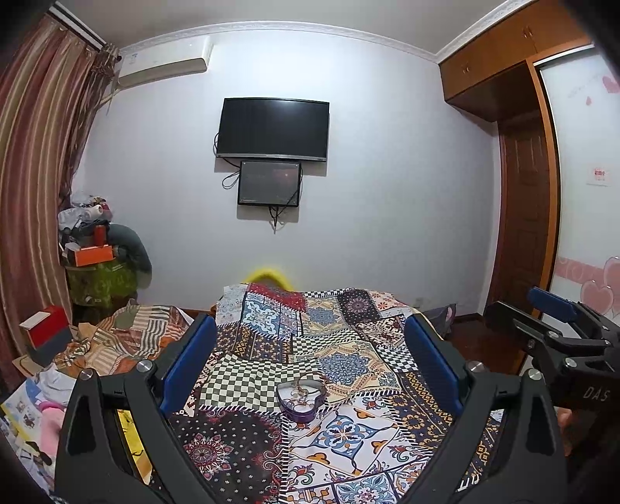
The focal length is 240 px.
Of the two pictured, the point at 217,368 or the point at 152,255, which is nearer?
the point at 217,368

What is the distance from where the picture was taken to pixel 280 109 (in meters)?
1.39

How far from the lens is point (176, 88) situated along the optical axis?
4.268ft

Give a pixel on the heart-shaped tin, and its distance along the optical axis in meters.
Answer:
(300, 399), 0.396 meters

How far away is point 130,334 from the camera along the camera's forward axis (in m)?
0.78

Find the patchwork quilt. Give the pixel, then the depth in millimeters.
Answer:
[349, 427], 313 millimeters

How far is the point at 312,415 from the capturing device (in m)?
0.37

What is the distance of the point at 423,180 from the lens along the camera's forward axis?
65.52 inches

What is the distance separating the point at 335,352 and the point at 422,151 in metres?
1.68

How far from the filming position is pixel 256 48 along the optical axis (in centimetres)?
132.2

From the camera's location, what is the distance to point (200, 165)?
4.742 ft

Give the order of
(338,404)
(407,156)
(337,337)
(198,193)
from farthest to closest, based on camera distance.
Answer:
(407,156) > (198,193) > (337,337) > (338,404)

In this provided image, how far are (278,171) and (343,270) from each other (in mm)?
825

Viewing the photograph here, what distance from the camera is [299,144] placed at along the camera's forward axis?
1450 mm

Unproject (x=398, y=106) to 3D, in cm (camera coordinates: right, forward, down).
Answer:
(69.0, 153.8, -113.3)

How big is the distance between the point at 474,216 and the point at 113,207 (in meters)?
3.06

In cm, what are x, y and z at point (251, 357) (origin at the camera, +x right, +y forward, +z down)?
(-16.1, 58.8, 29.1)

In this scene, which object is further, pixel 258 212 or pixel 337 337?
pixel 258 212

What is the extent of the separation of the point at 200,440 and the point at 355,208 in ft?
5.17
